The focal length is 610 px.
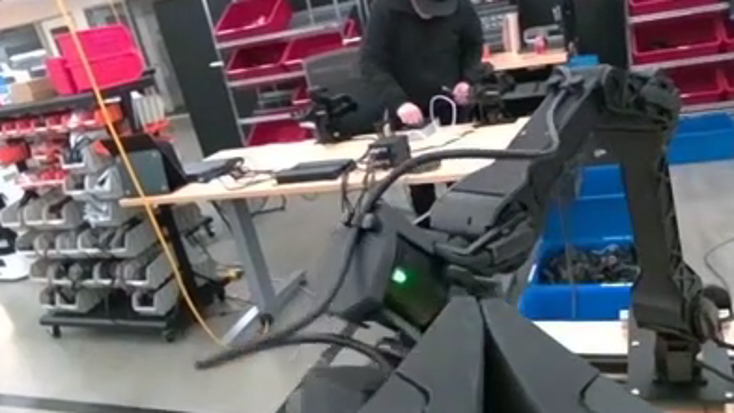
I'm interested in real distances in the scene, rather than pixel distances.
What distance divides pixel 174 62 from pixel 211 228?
2368mm

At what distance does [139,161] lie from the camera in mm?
2611

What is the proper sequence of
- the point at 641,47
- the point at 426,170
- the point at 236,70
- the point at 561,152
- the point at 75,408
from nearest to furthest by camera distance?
the point at 561,152 < the point at 426,170 < the point at 75,408 < the point at 641,47 < the point at 236,70

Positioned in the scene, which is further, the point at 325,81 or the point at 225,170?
the point at 325,81

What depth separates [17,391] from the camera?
9.510 ft

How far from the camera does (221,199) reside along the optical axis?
2447 millimetres

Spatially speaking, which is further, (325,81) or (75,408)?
(325,81)

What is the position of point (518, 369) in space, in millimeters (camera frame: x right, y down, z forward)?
(20, 21, 76)

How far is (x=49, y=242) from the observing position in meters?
3.179

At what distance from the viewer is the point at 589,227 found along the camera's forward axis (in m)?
2.614

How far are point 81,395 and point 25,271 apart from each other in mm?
1772

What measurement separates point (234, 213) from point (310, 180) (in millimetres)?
717

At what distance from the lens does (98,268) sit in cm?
305.7

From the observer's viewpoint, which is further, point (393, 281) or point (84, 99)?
point (84, 99)

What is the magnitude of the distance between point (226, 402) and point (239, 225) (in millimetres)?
833

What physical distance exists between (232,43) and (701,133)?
3618mm

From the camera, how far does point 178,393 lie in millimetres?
2598

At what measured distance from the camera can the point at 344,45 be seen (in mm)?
4748

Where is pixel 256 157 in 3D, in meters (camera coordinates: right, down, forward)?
(-0.498, -0.220, 2.845)

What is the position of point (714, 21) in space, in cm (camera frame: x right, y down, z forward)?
(226.2, -120.9, 375.8)

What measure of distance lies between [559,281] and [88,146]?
2112 millimetres

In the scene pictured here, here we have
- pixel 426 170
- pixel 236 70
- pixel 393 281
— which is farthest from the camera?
pixel 236 70

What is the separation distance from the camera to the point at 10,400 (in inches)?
111.88
